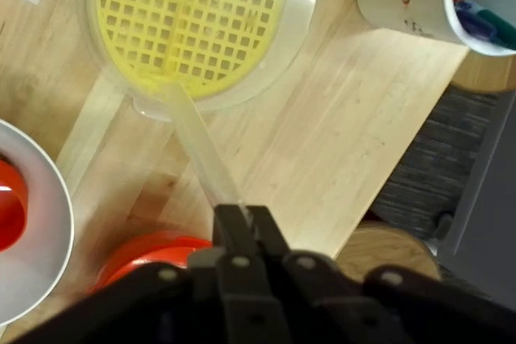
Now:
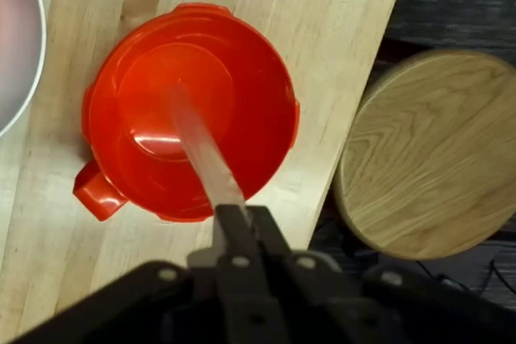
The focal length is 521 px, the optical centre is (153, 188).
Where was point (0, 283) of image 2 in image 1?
out of view
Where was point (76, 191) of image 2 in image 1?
out of view
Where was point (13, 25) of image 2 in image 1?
[40, 222]
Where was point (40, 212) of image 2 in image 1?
out of view
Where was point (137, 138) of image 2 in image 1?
hidden
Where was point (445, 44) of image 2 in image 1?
hidden
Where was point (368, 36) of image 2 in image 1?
hidden
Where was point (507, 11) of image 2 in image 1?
[439, 161]
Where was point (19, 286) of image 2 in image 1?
out of view
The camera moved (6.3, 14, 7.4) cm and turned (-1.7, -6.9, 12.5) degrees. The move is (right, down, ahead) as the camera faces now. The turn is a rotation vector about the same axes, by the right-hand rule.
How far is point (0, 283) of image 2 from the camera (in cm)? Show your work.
In image 1: out of view, so can't triangulate
Depth ≈ 45.1 cm
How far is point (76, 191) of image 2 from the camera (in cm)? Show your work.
In image 1: out of view, so can't triangulate
Depth ≈ 36.8 cm
